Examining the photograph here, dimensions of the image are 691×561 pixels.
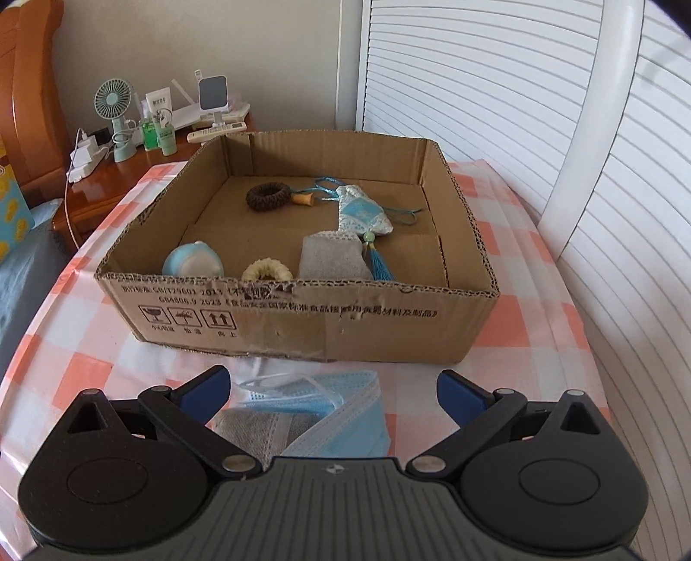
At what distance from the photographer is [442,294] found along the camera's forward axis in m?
0.162

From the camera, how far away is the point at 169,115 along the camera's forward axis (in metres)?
0.535

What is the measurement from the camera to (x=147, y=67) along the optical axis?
609 mm

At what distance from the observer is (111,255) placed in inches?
7.14

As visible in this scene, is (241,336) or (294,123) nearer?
(241,336)

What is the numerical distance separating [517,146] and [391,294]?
0.395 m

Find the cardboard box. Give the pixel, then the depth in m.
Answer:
(302, 319), 0.184 m

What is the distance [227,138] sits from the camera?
33.5 centimetres

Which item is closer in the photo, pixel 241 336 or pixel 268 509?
pixel 268 509

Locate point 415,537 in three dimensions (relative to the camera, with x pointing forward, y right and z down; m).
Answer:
(0.037, 0.012, 0.036)

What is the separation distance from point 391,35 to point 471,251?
711 mm

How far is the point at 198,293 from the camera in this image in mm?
171

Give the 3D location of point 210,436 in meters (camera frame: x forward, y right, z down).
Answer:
(0.064, -0.028, 0.032)

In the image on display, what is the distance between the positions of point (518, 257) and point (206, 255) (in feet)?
0.966

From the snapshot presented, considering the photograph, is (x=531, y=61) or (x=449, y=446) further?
(x=531, y=61)

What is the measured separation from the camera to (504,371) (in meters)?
0.212

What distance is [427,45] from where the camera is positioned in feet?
1.602

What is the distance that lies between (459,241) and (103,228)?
41.3 cm
